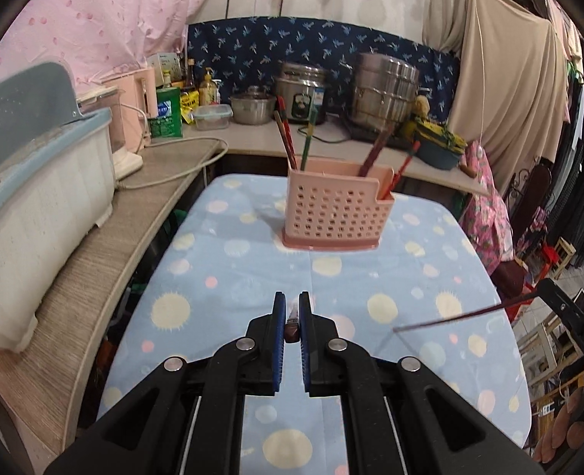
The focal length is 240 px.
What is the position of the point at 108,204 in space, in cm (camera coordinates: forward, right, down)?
(31.7, -32.1, -5.7)

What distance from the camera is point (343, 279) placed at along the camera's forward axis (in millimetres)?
371

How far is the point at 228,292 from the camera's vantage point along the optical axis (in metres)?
0.335

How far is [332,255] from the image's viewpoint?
40.9cm

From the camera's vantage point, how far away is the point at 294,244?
1.363ft

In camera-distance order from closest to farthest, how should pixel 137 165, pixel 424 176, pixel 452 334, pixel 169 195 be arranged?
pixel 452 334 → pixel 169 195 → pixel 137 165 → pixel 424 176

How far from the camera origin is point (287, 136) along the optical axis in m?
0.340

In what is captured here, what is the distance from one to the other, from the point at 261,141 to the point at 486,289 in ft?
2.456

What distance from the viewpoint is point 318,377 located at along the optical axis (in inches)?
2.53

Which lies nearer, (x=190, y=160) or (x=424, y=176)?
(x=190, y=160)

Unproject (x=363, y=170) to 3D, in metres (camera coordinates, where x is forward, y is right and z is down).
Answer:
(0.374, 0.121, -0.113)

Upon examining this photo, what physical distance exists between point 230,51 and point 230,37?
7.8 centimetres

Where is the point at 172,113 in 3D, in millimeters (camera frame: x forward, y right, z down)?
(607, -383, -397)

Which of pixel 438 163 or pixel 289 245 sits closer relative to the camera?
pixel 289 245

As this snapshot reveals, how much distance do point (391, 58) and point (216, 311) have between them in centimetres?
94.1

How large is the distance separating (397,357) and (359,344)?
61 millimetres

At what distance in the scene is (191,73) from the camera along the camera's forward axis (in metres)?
0.820

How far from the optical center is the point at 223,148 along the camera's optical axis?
611 millimetres

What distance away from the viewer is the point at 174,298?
1.028 ft

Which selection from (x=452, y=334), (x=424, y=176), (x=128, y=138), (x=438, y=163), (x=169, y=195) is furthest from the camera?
(x=438, y=163)

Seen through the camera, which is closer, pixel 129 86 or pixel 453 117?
pixel 129 86

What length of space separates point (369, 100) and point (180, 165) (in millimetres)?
697

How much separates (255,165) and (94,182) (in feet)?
1.660
